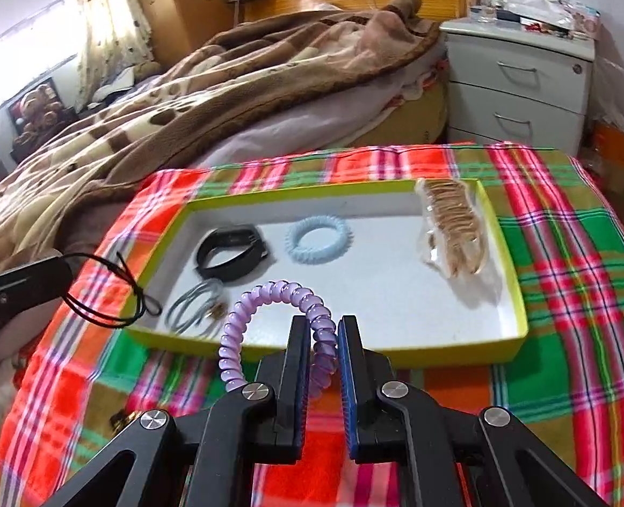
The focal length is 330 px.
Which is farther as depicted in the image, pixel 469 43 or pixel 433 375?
pixel 469 43

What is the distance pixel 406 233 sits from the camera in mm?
266

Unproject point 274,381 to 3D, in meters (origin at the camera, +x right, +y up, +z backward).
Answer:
(-0.011, -0.036, -0.087)

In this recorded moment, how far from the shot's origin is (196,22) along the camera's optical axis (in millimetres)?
1530

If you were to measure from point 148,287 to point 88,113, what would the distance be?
2.132 m

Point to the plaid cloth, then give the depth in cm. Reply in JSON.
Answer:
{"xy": [592, 291], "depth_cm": 17.9}

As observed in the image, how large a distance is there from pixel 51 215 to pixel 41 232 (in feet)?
0.153

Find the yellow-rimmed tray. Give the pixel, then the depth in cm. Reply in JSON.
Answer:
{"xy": [519, 313], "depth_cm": 16.2}

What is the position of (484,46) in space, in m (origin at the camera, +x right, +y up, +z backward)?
(0.419, 0.502, -0.608)

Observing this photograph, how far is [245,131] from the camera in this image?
0.559 metres

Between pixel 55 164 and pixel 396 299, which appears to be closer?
pixel 396 299

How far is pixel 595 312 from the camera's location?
169mm

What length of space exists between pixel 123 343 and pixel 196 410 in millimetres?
102

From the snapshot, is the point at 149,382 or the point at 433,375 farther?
the point at 149,382

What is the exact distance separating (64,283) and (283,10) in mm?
1901

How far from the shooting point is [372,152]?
35.5cm

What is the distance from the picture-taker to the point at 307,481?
15.2cm

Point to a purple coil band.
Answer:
(268, 297)

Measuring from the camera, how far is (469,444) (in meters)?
0.062

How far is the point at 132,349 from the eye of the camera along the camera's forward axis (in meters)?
0.239
